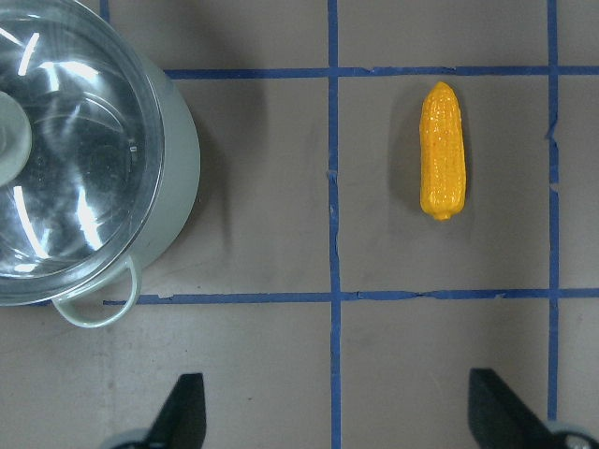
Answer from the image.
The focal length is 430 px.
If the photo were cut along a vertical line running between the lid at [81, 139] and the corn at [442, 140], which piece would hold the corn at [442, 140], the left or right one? right
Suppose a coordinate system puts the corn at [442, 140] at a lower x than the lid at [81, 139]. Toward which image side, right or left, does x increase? left
